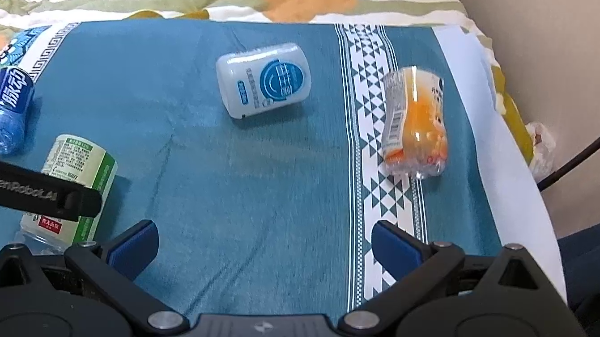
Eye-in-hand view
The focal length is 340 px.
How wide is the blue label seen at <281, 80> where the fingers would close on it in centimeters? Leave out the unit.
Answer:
3.8
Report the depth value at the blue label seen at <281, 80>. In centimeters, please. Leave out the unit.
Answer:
28.8
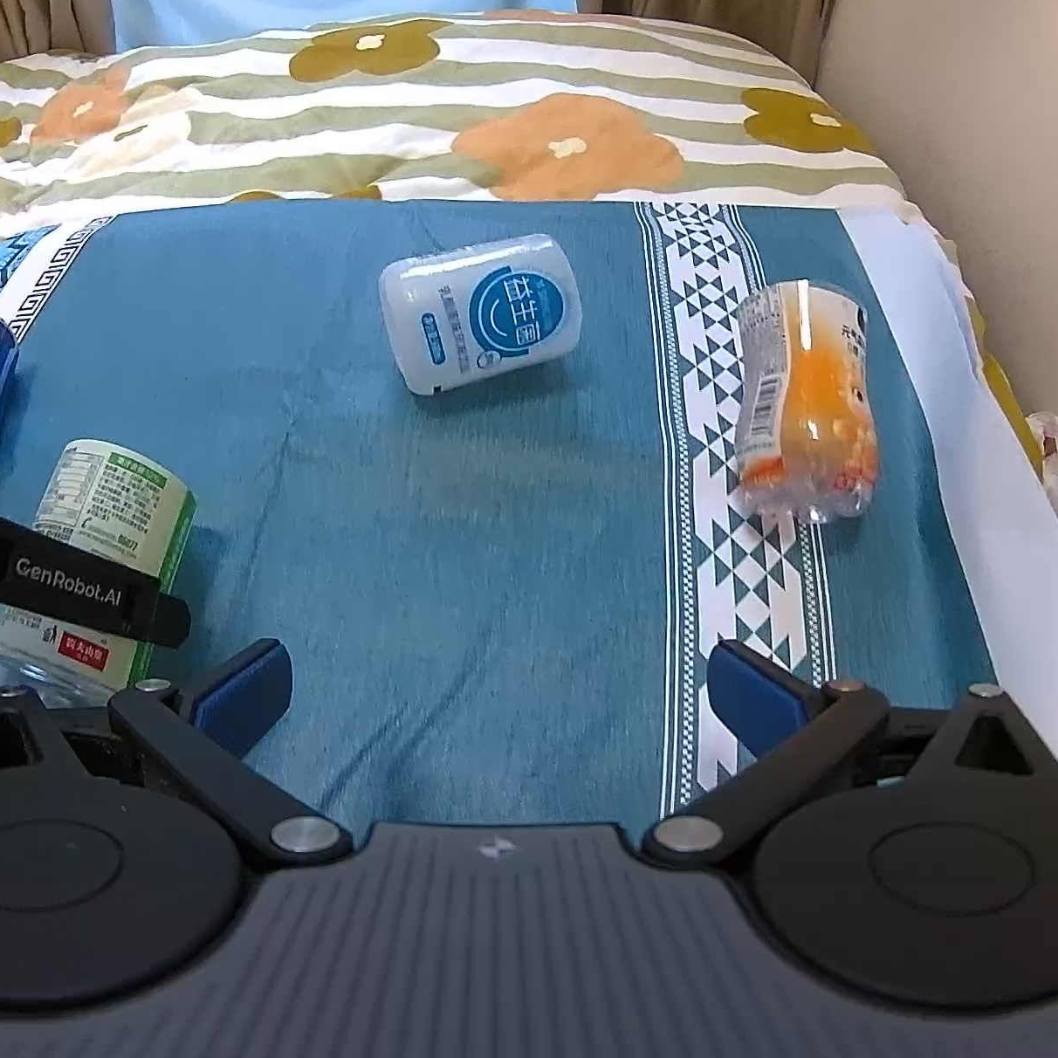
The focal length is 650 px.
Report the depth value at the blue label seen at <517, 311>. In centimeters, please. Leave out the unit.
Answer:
25.7
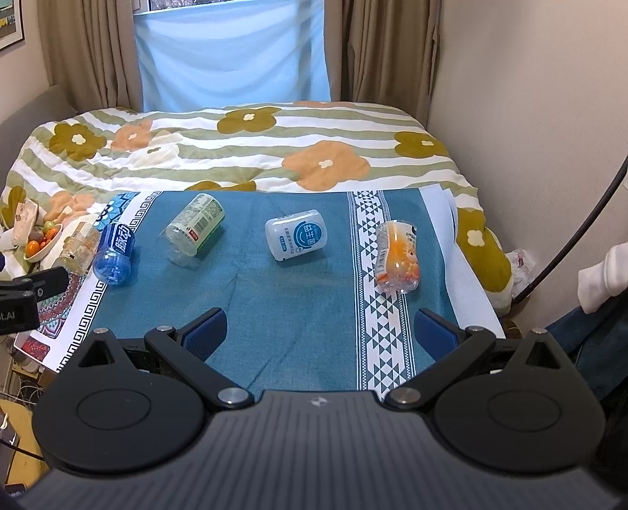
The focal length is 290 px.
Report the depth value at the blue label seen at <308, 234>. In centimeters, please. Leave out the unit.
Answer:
40.0
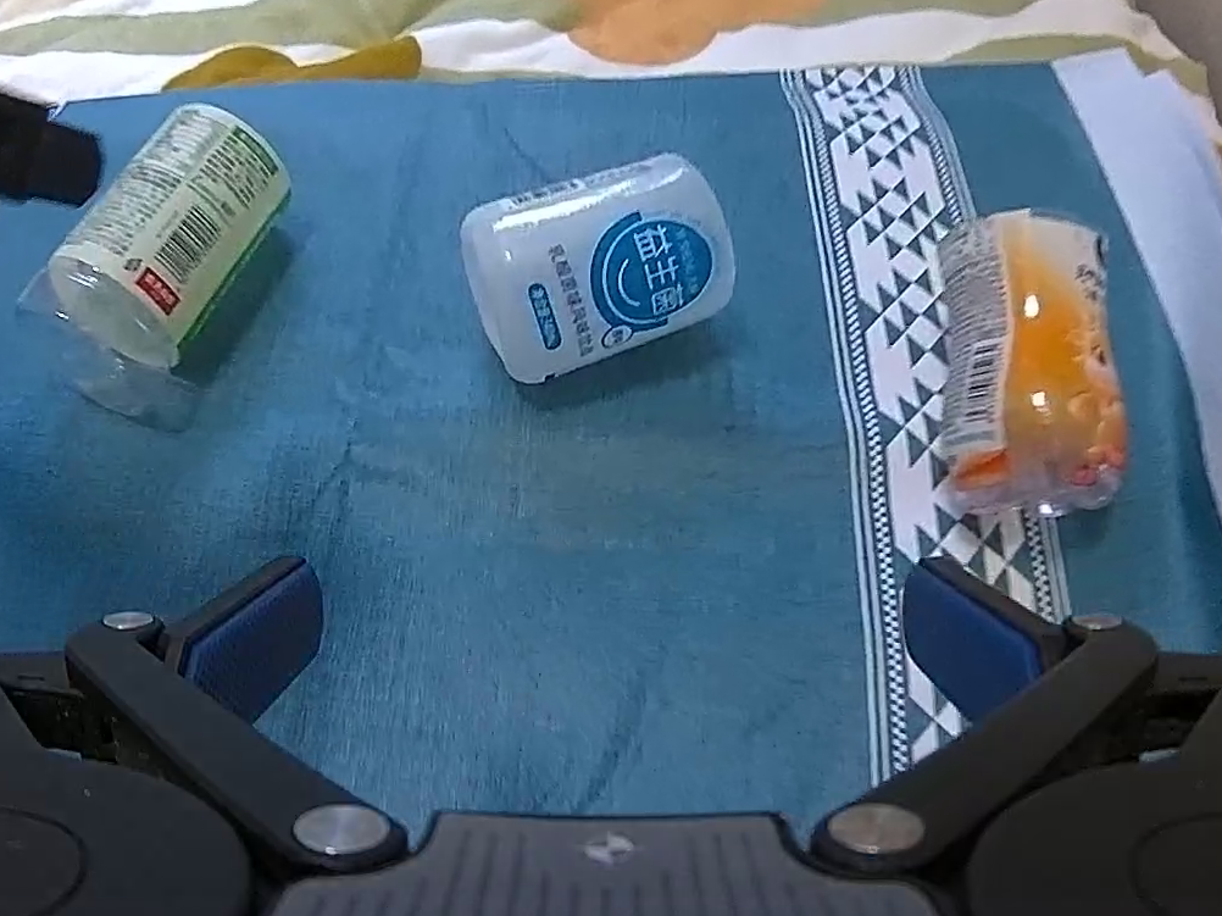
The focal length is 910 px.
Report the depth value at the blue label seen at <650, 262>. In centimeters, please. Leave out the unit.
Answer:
27.7
